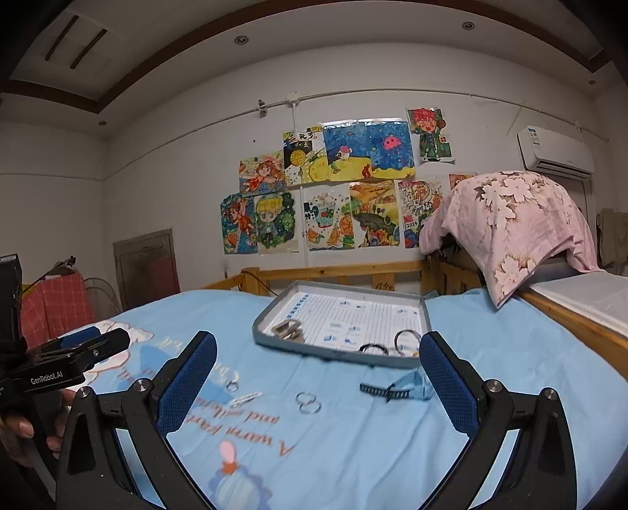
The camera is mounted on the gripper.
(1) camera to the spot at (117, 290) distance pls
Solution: 183 cm.
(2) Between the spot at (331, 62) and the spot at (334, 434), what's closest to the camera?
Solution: The spot at (334, 434).
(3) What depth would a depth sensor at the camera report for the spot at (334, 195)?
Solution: 132 cm.
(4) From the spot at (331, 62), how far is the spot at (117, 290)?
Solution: 274 cm.
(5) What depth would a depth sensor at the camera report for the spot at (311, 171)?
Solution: 133 cm.
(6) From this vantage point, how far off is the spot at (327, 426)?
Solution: 26 cm.
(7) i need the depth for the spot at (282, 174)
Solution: 136 cm.
